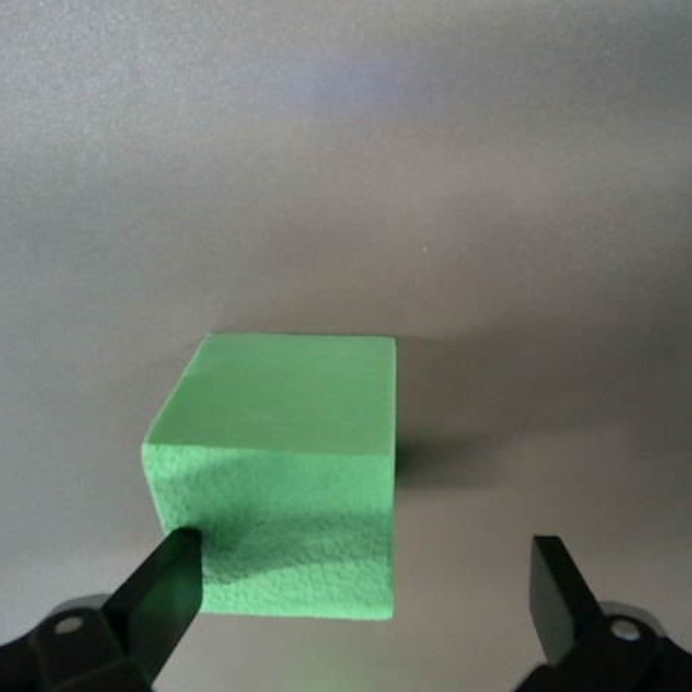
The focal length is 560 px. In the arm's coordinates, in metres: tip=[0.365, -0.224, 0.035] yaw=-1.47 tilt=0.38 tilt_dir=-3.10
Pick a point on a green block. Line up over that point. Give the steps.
Green block: pixel (268, 450)
Spot straight below the gripper: (367, 563)
Offset right in the image: about -0.019 m
Offset up in the image: about 0.052 m
Image right, in the arm's axes = (cos(yaw), sin(yaw)) = (cos(-1.47), sin(-1.47)) = (0.101, -0.995)
Image up, in the arm's axes = (-sin(yaw), cos(yaw)) = (0.995, 0.101)
Move = offset right * image right + offset up * image up = -0.019 * (0.101, -0.995) + 0.052 * (0.995, 0.101) = (0.050, 0.024) m
Target = tip + move = (0.365, -0.224) + (0.050, 0.024) = (0.415, -0.200) m
Length of the move = sqrt(0.050^2 + 0.024^2) = 0.055 m
Lined up to begin with (within 0.02 m)? 0.055 >= 0.02, so no
